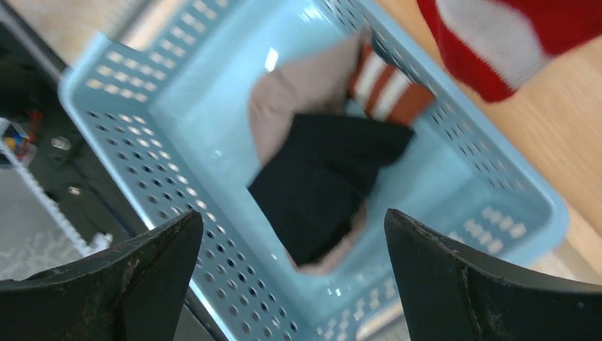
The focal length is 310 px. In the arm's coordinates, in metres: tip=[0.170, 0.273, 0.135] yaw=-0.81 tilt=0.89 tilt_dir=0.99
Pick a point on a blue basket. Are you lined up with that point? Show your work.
Blue basket: at (155, 101)
Spot straight below the gripper: (323, 200)
Gap right in the image ≈ -0.180 m
Gap up in the image ≈ 0.090 m
Image right, in the arm's axes = (cos(yaw), sin(yaw)) = (cos(-0.81), sin(-0.81)) = (0.689, -0.724)
Image up, in the arm's axes = (-sin(yaw), cos(yaw)) = (0.724, 0.689)
Move = gap right × image right + gap up × image up = -0.180 × (0.689, -0.724) + 0.090 × (0.724, 0.689) = (-0.059, 0.192) m
Goal = tip + move = (0.170, 0.273) + (-0.059, 0.192) = (0.111, 0.465) m
Length of the move = √((-0.059)² + 0.192²) = 0.201 m
Lined up (within 0.02 m)? 0.201 ≥ 0.02, so no
